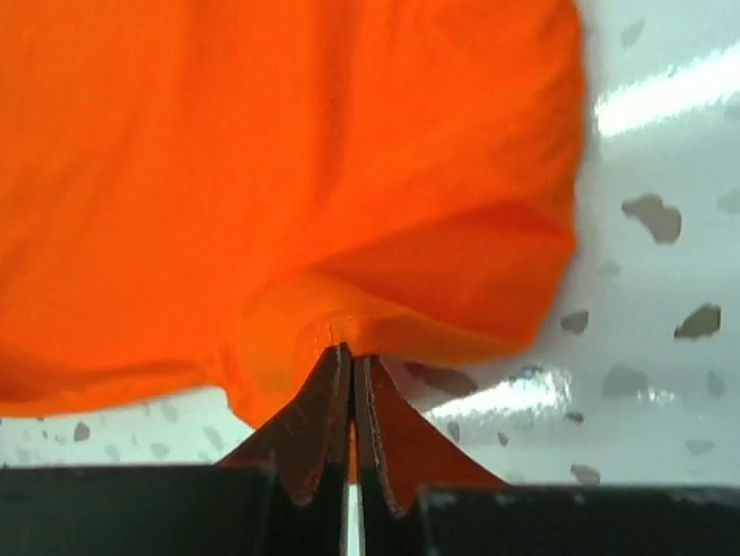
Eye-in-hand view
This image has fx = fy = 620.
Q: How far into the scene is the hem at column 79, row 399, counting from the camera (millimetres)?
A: 349 millimetres
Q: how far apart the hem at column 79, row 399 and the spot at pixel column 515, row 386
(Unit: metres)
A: 0.252 metres
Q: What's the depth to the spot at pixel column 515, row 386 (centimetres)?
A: 23.0 centimetres
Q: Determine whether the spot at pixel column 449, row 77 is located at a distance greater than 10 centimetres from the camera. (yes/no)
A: Yes
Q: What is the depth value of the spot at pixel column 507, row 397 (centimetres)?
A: 23.3 centimetres
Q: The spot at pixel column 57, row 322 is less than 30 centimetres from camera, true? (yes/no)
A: No
